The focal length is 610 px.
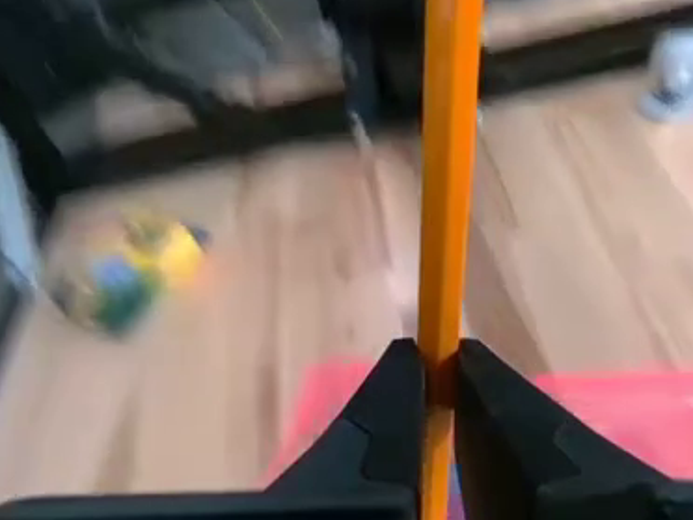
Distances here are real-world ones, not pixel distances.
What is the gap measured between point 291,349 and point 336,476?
366mm

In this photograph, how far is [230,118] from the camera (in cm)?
57.2

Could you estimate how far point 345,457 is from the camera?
0.064 meters

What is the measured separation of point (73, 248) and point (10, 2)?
0.677 ft

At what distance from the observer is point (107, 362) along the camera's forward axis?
17.93 inches

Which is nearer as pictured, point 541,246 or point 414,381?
point 414,381

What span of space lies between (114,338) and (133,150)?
0.762ft

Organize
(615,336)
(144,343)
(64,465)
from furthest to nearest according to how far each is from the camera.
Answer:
(144,343)
(64,465)
(615,336)

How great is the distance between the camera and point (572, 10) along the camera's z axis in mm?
625

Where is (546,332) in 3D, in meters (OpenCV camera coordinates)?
(0.129, 0.047, 0.379)

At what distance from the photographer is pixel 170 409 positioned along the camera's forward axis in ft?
1.353

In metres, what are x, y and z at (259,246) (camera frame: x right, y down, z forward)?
(-0.070, -0.011, 0.501)

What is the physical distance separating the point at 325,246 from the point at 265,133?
0.519 feet

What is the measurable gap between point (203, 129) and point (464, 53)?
568 mm

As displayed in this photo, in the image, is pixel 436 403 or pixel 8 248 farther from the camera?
pixel 8 248

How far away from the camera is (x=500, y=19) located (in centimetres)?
64.7

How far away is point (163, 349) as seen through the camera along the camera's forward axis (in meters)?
0.450

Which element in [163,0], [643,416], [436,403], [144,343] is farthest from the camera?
[163,0]

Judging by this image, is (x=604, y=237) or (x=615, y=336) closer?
(x=615, y=336)

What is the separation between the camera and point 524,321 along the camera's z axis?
390 mm

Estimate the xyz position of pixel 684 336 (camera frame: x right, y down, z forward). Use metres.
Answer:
(0.206, 0.047, 0.352)

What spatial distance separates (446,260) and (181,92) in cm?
51.8

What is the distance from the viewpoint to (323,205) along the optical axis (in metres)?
0.517
